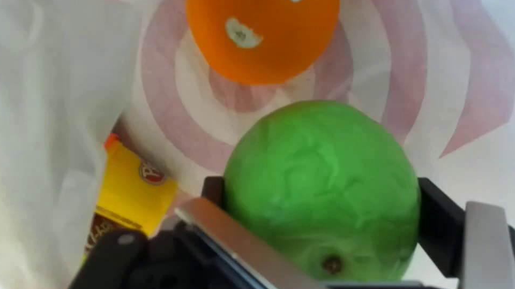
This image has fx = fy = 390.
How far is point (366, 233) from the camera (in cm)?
12.6
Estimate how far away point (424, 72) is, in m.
0.213
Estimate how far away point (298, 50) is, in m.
0.186
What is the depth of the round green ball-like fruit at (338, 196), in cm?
13.9
